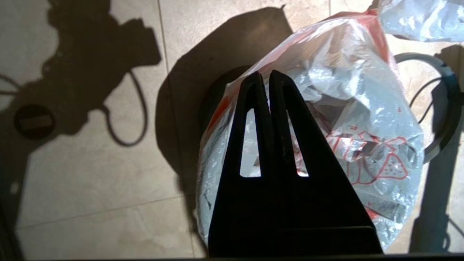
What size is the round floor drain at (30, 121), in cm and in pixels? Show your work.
True size: about 6.4 cm
Edge pixels: (14, 121), (54, 121)
Size in pixels = 54 - 14 = 40 px
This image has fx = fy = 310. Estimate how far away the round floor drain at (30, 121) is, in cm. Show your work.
Distance from the camera = focal length * true size / size in pixels = 310 * 6.4 / 40 = 49.6 cm
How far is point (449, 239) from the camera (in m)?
0.796
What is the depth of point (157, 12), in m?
0.533
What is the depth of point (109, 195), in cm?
57.6
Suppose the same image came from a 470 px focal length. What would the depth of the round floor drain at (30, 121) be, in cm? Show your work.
Distance from the camera = focal length * true size / size in pixels = 470 * 6.4 / 40 = 75.2 cm
